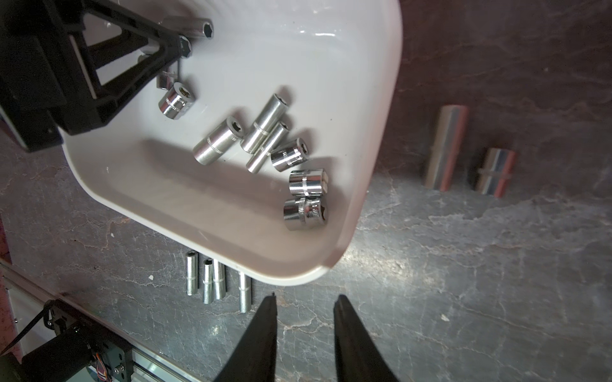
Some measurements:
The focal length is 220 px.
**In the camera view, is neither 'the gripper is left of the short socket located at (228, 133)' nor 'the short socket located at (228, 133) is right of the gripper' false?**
no

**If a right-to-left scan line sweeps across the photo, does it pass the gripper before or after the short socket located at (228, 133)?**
before

